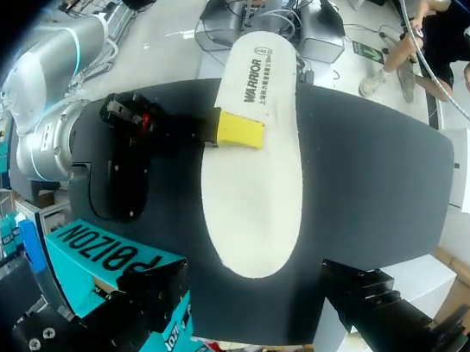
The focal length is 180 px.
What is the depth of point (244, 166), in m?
0.144
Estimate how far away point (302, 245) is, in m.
0.350
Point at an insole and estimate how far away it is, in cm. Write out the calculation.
Location: (251, 159)
Endpoints: (203, 154), (300, 154)
Span in pixels = 300 - 203 = 97 px
Real span ≈ 7.9 cm
Depth = focal length × real span / span in pixels = 180 × 7.9 / 97 = 14.7 cm
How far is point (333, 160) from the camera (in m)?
0.315
